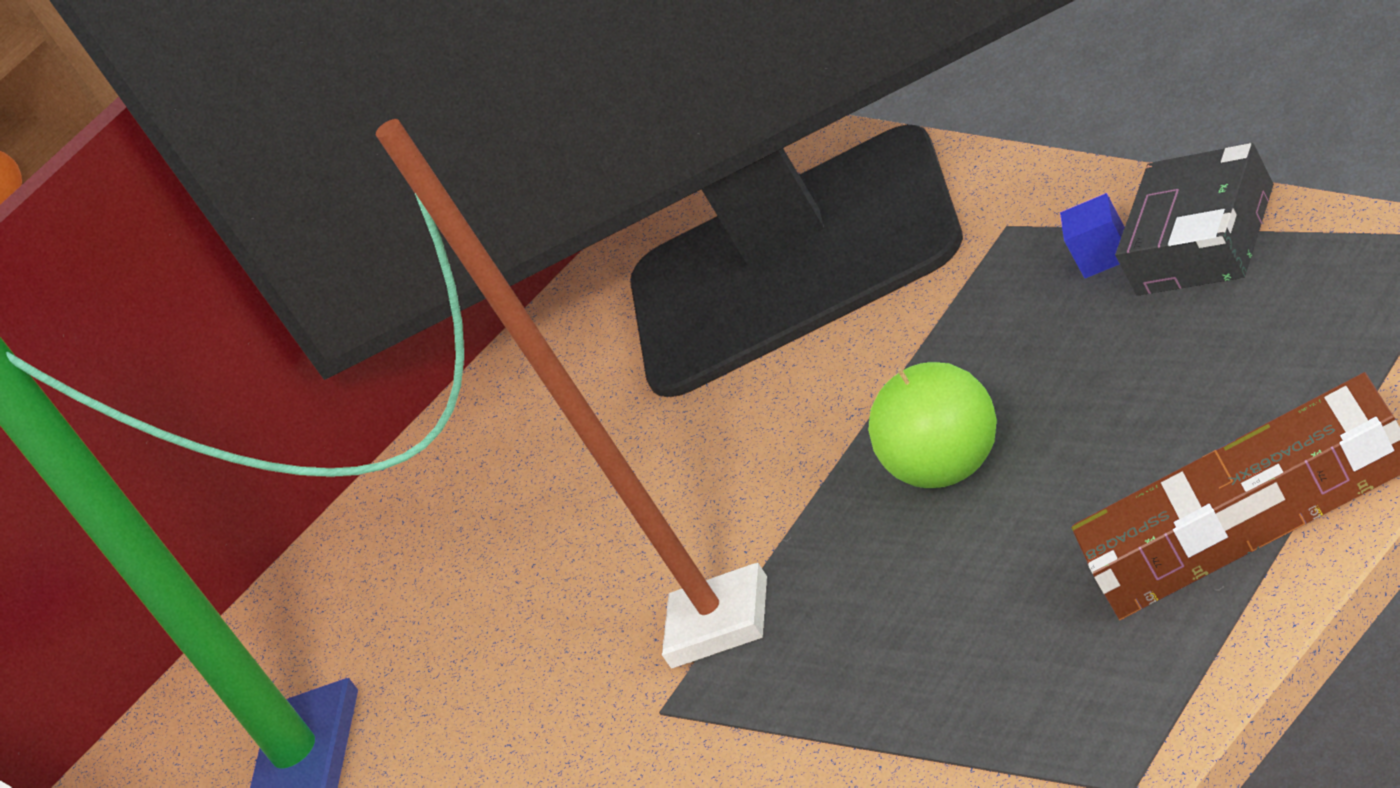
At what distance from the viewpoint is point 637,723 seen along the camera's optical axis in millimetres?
1810

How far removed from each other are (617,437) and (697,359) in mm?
70

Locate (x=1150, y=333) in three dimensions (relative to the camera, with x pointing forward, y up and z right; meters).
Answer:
(1.849, 0.034, 0.256)

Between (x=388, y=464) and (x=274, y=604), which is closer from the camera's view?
(x=388, y=464)

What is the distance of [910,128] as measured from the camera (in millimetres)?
2126

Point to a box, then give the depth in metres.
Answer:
(1195,220), 1.850 metres

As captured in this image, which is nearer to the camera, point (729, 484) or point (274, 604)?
point (729, 484)

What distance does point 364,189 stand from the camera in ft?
6.64

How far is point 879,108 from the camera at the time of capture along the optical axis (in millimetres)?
3477

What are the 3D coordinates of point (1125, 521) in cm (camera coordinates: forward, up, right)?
(167.5, -6.6, 21.9)

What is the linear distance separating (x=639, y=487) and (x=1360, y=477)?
38.8cm

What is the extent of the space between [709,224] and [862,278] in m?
0.17

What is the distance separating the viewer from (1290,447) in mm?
1657

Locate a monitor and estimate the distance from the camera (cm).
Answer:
[550, 152], 202.2 cm

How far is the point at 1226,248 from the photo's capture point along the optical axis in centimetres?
183.3

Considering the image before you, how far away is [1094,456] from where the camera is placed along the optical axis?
1.79 meters

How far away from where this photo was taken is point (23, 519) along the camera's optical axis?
78.90 inches

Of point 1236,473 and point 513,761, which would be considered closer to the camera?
point 1236,473

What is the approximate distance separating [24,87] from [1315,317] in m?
2.15
